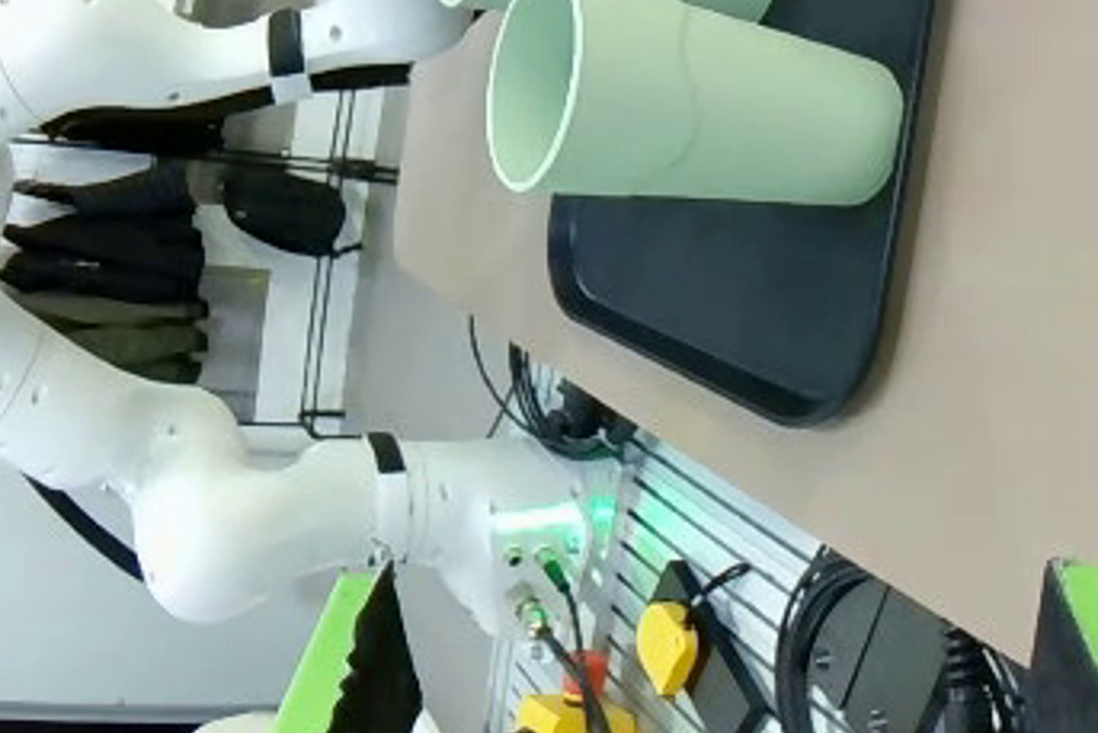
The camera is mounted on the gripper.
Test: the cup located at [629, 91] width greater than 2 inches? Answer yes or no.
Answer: yes
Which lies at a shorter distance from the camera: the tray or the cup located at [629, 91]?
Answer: the cup
